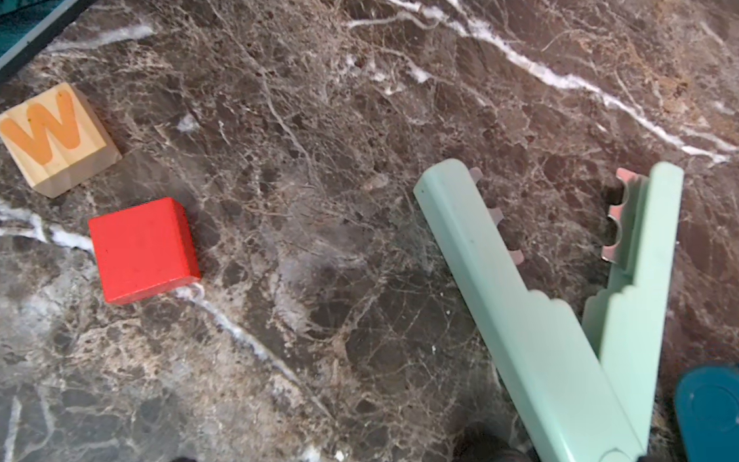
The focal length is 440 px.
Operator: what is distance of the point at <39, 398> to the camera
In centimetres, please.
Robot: 17
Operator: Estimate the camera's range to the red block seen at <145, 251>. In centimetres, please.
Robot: 17
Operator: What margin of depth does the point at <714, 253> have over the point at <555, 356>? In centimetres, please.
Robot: 4
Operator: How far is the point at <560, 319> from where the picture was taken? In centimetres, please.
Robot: 16
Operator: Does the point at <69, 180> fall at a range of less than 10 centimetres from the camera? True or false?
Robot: false
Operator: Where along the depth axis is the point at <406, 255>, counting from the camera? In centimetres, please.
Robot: 19
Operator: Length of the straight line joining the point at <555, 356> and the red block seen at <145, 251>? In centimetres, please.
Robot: 16
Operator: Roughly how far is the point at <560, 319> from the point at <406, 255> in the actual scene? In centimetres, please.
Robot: 7
